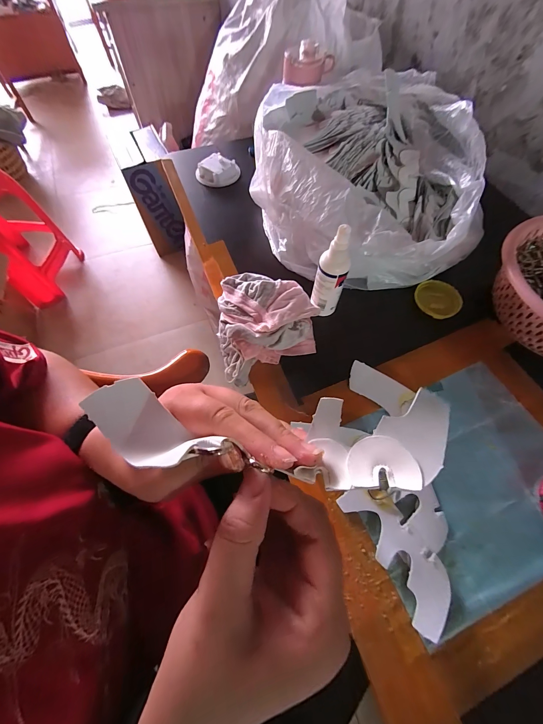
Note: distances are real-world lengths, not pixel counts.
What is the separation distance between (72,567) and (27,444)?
8.9cm

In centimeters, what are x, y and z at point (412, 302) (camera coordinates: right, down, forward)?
(20.8, -8.7, 40.6)

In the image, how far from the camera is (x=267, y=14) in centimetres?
52.4

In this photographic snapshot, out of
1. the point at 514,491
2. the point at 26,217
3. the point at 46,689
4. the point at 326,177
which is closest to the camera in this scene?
the point at 46,689

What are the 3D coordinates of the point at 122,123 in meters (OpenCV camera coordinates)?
(-1.132, -1.805, 2.090)

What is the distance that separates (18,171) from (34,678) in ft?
7.611

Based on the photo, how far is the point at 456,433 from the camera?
32.3cm

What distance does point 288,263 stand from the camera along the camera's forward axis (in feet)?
1.393

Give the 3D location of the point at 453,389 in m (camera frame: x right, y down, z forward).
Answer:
(0.228, 0.034, 0.345)

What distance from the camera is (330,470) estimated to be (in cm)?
15.2

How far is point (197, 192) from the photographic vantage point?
533 mm

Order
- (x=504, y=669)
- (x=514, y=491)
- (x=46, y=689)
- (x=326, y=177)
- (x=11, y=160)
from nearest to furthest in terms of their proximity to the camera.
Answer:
1. (x=46, y=689)
2. (x=504, y=669)
3. (x=514, y=491)
4. (x=326, y=177)
5. (x=11, y=160)

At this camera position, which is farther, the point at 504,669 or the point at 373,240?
the point at 373,240

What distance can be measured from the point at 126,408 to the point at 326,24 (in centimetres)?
76.8

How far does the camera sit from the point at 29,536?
6.54 inches

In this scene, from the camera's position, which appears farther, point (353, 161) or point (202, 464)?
point (353, 161)

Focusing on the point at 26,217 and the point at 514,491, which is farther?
the point at 26,217

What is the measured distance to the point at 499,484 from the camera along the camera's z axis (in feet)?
0.971

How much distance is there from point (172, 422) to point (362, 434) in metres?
0.226

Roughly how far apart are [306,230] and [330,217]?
43 mm

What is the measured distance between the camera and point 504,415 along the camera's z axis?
1.079 ft

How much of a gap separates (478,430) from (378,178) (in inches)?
14.42

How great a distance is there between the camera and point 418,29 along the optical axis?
567mm
